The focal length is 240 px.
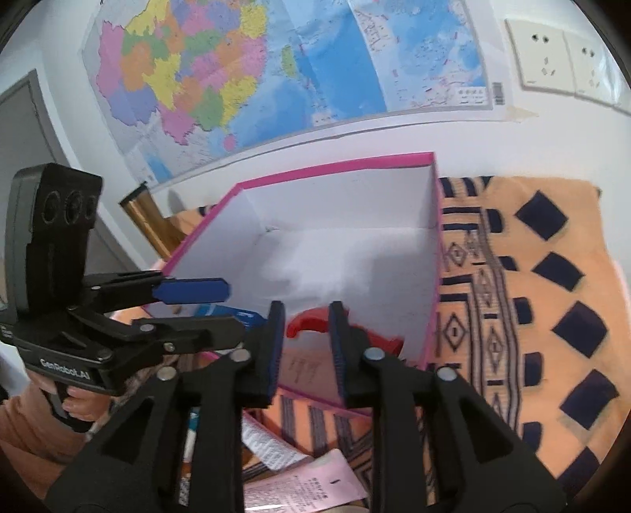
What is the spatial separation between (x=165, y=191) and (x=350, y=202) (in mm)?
562

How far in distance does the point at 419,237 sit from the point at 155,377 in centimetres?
29.5

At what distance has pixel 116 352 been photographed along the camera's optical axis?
6.9 centimetres

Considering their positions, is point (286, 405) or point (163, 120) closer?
point (286, 405)

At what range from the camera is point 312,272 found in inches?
12.38

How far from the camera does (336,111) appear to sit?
0.280 m

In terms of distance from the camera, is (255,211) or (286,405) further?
(255,211)

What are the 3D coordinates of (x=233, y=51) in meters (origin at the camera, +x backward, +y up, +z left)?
(-0.259, 0.289, 0.108)

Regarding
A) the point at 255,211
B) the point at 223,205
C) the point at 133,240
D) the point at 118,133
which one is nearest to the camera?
the point at 223,205

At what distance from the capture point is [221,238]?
346mm

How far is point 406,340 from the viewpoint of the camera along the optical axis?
0.663 ft

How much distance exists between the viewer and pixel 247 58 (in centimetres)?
26.3

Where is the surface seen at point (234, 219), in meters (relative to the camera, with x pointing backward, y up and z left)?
(-0.367, 0.044, 0.112)

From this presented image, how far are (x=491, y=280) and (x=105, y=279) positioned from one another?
1.180 ft

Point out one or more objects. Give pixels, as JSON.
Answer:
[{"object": "pink packet", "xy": [303, 485]}]

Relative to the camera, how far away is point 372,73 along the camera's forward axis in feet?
0.736

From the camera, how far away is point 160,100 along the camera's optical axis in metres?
0.373

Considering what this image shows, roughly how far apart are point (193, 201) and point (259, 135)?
0.316 meters
